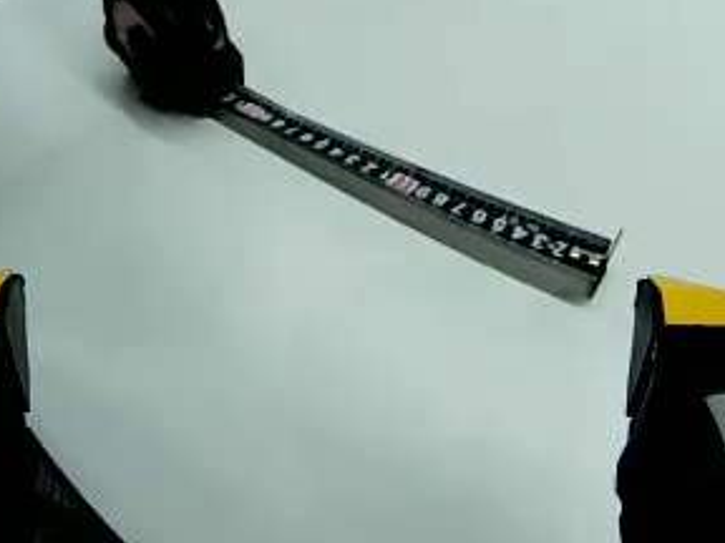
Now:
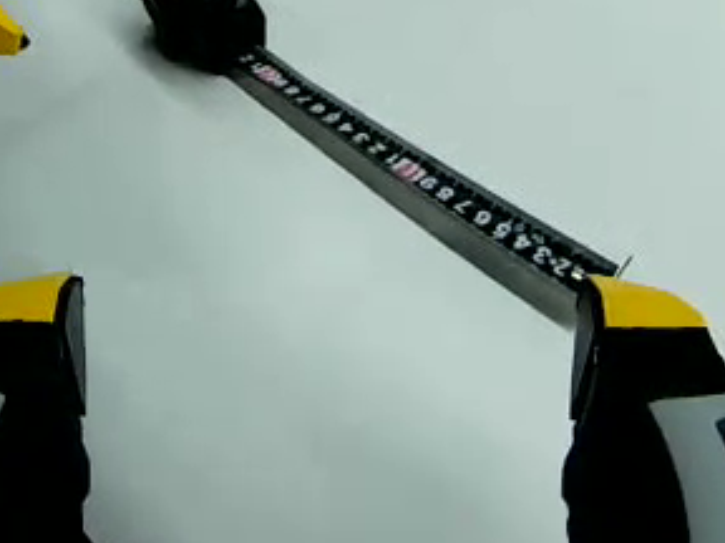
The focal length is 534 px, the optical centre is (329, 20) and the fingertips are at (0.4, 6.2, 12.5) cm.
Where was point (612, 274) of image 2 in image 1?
[606, 251]
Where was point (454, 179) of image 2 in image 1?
[447, 185]
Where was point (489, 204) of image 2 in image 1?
[483, 204]
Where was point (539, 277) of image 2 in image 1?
[542, 262]
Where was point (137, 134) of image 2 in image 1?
[124, 179]
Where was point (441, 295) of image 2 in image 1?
[445, 297]
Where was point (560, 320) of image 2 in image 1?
[568, 298]
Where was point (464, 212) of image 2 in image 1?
[461, 214]
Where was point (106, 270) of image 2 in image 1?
[107, 310]
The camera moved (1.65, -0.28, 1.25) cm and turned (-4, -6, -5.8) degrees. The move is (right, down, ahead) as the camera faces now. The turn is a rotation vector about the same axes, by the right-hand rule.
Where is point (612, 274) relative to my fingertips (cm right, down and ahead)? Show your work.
Match in image 1: (606, 251)
Lens distortion: too large to triangulate
Depth by eye ≈ 17.1 cm
Right of the camera ≈ 11.1 cm
Down from the camera ≈ 10.0 cm
Offset = (right, down, depth) − fingertips = (11.1, 10.0, 17.1) − (0.4, 6.2, 12.5) = (10.7, 3.8, 4.6) cm
Would the fingertips close on that exact spot? no
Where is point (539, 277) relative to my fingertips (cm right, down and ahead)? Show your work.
Match in image 1: (542, 262)
Lens distortion: too large to triangulate
Depth by eye ≈ 17.9 cm
Right of the camera ≈ 8.2 cm
Down from the camera ≈ 10.0 cm
Offset = (right, down, depth) − fingertips = (8.2, 10.0, 17.9) − (0.4, 6.2, 12.5) = (7.8, 3.8, 5.4) cm
Would the fingertips close on that exact spot? no
